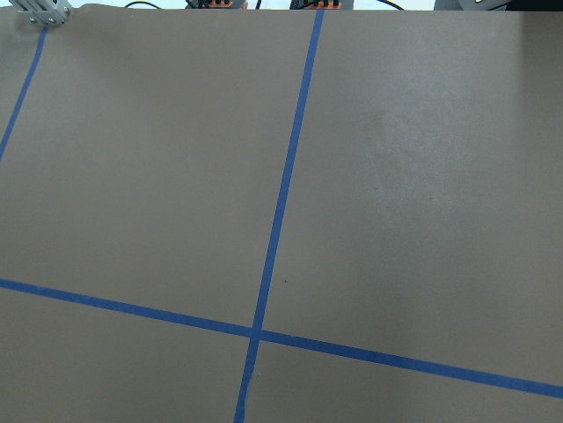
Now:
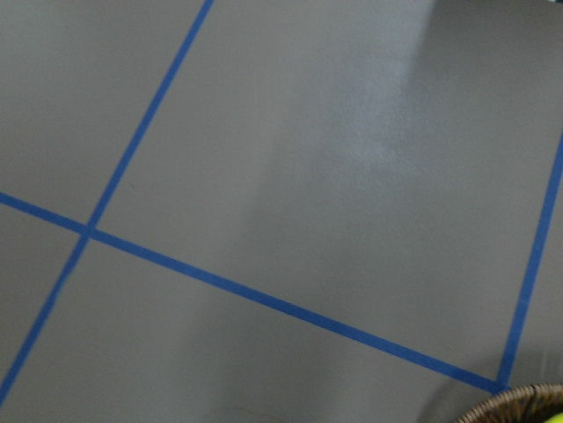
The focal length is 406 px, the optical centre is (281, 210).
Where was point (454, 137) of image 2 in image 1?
out of view
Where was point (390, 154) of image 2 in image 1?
out of view
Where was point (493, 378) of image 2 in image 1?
out of view
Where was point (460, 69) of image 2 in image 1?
out of view
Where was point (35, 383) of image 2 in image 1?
out of view
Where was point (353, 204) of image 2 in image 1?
out of view
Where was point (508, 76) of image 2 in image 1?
out of view
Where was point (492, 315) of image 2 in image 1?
out of view
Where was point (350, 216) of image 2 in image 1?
out of view
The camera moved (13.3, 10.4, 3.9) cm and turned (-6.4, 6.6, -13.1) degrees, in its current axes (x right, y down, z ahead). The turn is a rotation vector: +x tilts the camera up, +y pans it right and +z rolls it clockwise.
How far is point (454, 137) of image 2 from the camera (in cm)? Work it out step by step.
Match in image 1: out of view, so can't triangulate
Estimated depth ≈ 37.5 cm
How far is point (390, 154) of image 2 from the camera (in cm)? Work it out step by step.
Match in image 1: out of view, so can't triangulate
Estimated depth ≈ 37.3 cm
